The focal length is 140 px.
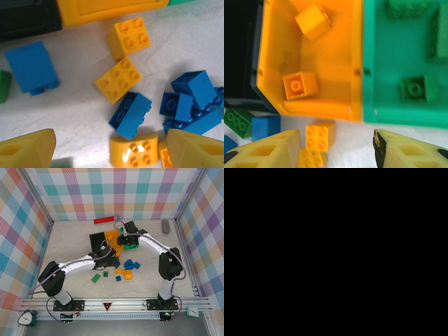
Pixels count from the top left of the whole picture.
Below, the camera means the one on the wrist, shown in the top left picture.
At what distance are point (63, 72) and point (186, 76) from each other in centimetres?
16.2

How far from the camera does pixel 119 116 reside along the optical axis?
161 mm

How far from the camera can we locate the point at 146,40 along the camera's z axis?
0.140 meters

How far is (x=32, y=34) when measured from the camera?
12.3 cm

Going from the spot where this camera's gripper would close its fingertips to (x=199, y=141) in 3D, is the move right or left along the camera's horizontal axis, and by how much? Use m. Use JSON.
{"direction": "right", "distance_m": 0.046}

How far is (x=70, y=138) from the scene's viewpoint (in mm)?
157

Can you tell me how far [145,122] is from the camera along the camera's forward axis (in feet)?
0.598

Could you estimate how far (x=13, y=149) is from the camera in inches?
2.77

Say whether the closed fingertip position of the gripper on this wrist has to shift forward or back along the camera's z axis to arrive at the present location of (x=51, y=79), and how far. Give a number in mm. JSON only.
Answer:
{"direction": "forward", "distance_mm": 31}

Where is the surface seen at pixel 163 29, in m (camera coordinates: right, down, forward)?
(0.075, -0.077, 0.191)

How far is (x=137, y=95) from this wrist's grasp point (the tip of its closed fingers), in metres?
0.064

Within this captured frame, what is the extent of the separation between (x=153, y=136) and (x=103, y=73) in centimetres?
10.2

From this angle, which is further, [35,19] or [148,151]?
[148,151]

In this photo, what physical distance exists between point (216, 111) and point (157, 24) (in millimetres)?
137

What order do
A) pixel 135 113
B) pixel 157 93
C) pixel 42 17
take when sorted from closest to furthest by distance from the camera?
pixel 42 17 → pixel 135 113 → pixel 157 93

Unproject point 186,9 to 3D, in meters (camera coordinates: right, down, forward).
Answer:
(0.113, -0.111, 0.202)

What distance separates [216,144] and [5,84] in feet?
0.565

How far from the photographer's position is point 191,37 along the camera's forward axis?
0.204m

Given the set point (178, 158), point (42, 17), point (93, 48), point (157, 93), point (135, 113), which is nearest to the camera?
point (178, 158)

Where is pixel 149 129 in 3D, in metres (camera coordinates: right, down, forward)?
(0.053, 0.061, 0.183)

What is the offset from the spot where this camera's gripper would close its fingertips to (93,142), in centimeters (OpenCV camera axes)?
(-2.0, 3.5, 7.1)

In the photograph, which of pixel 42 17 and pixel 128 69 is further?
pixel 128 69

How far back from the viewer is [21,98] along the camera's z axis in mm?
145

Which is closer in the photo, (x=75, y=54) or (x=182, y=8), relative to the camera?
(x=75, y=54)

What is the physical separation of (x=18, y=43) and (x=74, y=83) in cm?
7.2

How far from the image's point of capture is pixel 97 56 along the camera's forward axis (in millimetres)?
167

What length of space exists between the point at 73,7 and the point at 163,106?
0.516 ft
